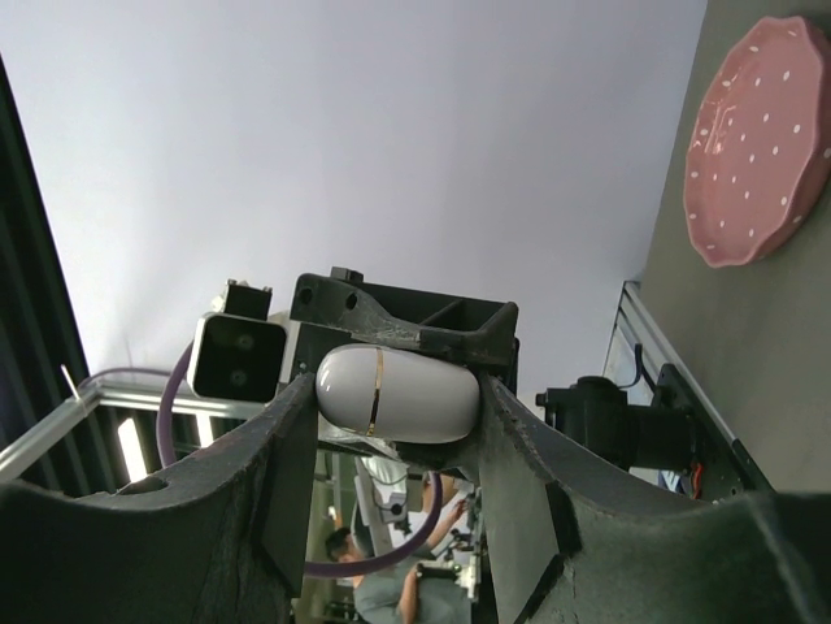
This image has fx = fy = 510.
the pink plate near <760, 146> side relative to gripper (left/right) ... right
tool tip to the pink plate near <760, 146> along axis (cm) ... 29
